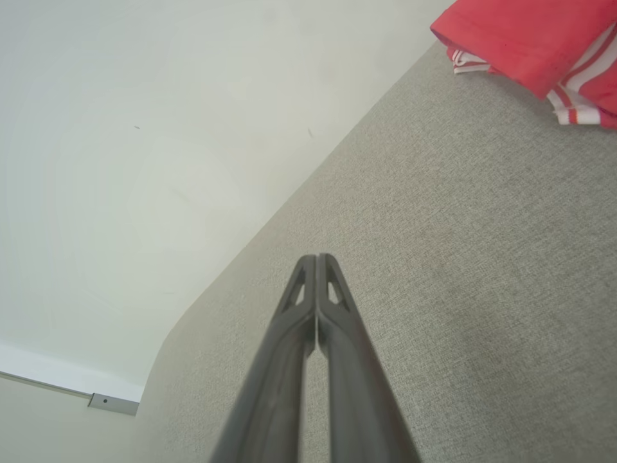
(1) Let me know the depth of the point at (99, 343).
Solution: 0.882 meters
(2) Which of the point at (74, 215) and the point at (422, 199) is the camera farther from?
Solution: The point at (74, 215)
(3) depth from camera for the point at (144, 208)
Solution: 0.669 meters
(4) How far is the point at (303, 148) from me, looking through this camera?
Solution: 0.604 meters
